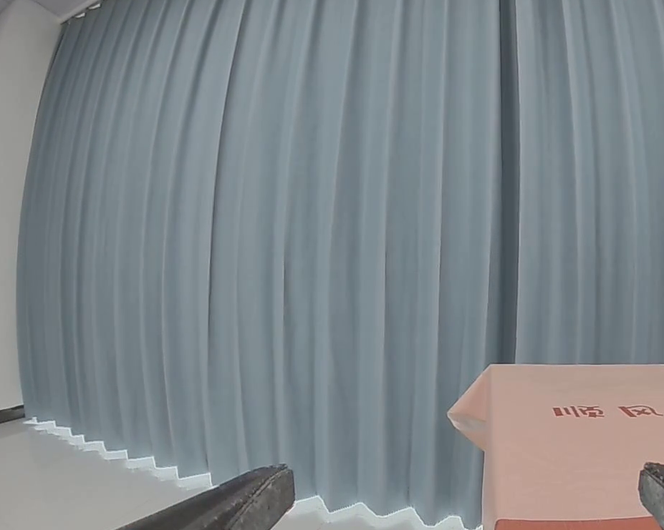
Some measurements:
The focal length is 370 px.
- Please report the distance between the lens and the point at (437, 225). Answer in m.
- roughly 1.234 m
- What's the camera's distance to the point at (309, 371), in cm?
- roughly 144.8 cm
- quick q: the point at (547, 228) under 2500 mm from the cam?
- yes
